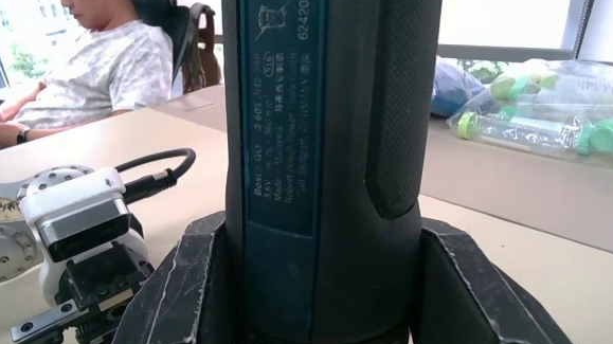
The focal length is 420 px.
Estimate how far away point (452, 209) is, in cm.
38.4
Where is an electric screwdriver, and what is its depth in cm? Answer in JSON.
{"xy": [332, 7], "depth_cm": 5.8}
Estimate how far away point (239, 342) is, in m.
0.082
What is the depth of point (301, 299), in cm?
7.1
